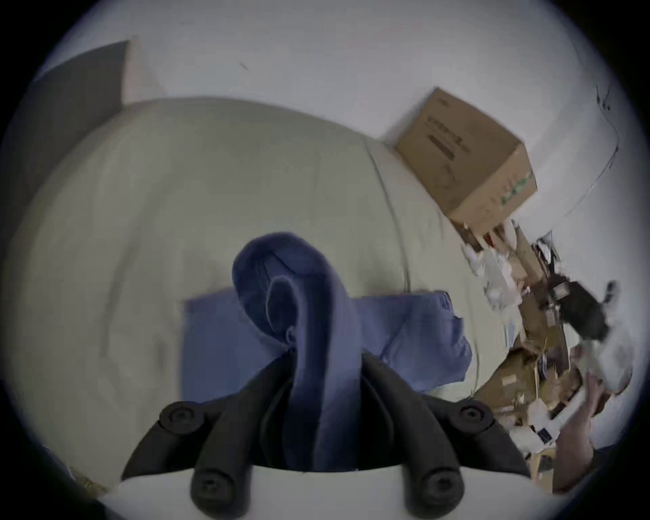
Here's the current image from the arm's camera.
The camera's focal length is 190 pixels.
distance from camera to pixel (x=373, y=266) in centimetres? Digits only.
32.8
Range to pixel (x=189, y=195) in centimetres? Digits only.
23.9
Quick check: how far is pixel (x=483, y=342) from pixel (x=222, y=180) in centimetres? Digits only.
73.9
